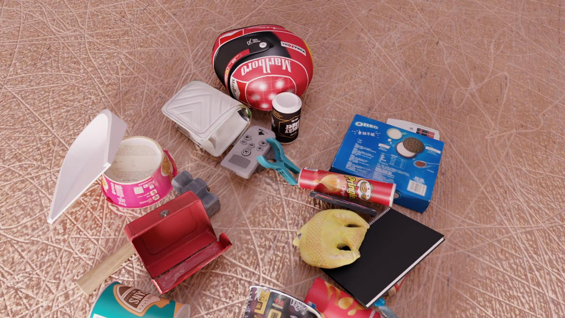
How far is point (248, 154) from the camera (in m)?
0.94
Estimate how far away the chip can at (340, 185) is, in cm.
92.3
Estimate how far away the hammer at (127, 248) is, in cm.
85.7
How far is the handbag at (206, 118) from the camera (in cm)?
101.0
